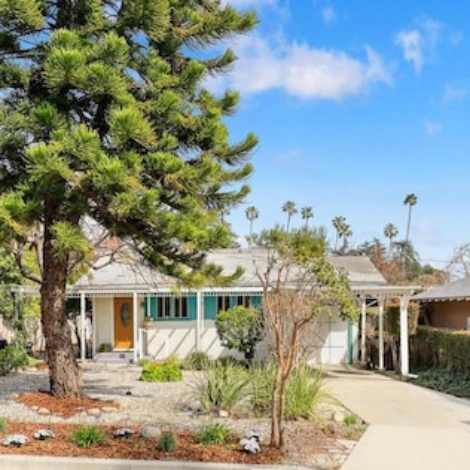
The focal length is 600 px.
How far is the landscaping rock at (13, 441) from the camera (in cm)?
691.4
